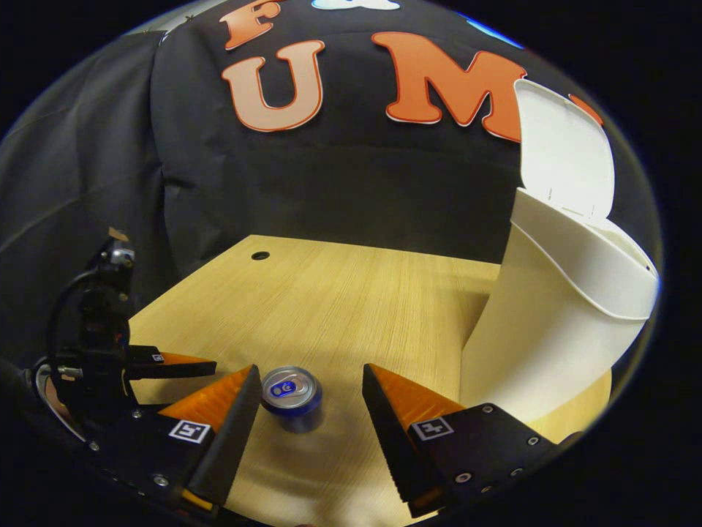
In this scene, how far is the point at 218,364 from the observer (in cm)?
30.2

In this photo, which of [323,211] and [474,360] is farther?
[323,211]

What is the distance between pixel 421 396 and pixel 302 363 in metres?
0.27

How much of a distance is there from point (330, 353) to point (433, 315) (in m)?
0.21

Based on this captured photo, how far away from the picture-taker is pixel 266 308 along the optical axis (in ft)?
1.47

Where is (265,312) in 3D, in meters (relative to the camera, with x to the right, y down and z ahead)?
(-0.167, 0.112, 0.434)

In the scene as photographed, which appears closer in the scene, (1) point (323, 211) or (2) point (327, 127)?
(2) point (327, 127)

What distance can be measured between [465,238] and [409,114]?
37.8 cm

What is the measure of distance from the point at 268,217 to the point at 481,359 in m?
0.72

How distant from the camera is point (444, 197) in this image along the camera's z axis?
0.52m

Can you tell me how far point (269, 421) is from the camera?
0.23m

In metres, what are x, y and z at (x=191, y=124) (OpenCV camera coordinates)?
(-0.436, -0.480, 0.449)

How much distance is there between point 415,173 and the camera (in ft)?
1.65

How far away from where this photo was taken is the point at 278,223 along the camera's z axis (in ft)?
2.40

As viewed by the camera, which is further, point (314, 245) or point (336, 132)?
point (314, 245)

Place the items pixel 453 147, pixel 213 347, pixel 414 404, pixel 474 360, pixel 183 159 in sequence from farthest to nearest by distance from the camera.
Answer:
pixel 183 159, pixel 453 147, pixel 213 347, pixel 474 360, pixel 414 404

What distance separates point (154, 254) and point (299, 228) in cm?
46.1

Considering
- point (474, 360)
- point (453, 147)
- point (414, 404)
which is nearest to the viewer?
point (414, 404)

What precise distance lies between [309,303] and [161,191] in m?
0.59

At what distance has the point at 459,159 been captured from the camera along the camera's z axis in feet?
1.45

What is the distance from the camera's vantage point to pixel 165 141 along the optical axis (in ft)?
1.42

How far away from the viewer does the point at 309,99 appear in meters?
0.42

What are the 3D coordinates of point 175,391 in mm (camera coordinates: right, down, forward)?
(-257, 226, 231)
